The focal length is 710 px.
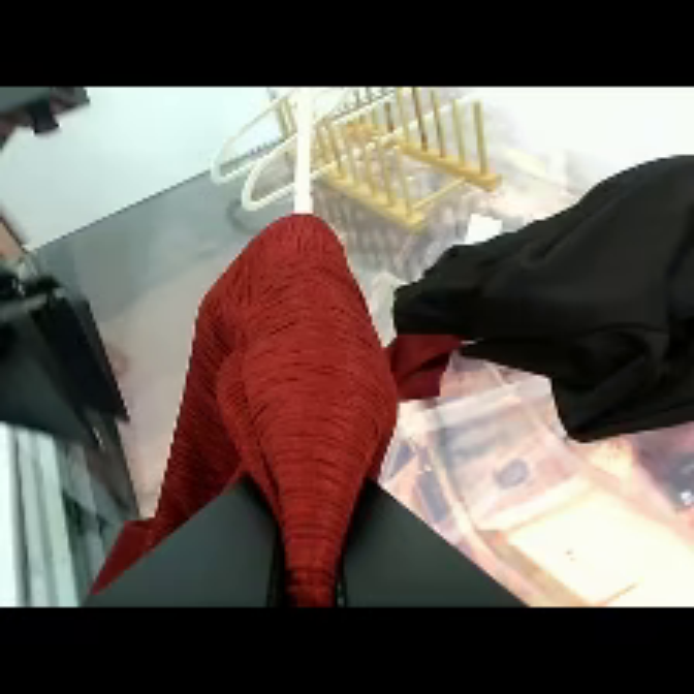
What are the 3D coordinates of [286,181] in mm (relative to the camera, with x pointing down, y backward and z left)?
(-298, -1038, 19)

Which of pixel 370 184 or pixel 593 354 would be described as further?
pixel 370 184

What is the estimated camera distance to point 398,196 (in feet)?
2.932

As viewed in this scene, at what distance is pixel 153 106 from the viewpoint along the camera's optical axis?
112.1 cm

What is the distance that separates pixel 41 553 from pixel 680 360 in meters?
0.547

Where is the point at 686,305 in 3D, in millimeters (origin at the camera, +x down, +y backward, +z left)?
(-59, -524, -284)

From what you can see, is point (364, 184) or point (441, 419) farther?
point (364, 184)

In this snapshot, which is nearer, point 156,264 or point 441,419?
point 441,419

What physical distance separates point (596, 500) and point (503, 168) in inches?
20.05

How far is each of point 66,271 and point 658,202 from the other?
0.790m

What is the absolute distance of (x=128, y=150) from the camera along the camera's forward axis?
1.146 metres

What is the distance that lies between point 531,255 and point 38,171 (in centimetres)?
84.9

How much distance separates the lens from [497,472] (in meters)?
0.538

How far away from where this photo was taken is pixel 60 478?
69.0cm

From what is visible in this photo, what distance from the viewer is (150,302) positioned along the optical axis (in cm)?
90.2

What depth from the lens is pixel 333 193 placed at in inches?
37.53

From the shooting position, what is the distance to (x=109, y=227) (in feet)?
3.679

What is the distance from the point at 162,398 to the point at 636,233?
46.8 cm

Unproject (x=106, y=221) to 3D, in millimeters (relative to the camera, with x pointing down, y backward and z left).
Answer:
(-263, -1142, 310)

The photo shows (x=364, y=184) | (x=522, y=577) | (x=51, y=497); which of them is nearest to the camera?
(x=522, y=577)

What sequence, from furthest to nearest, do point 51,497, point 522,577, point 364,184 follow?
1. point 364,184
2. point 51,497
3. point 522,577

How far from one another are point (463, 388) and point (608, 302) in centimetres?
14.0

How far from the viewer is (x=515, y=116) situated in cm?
97.0
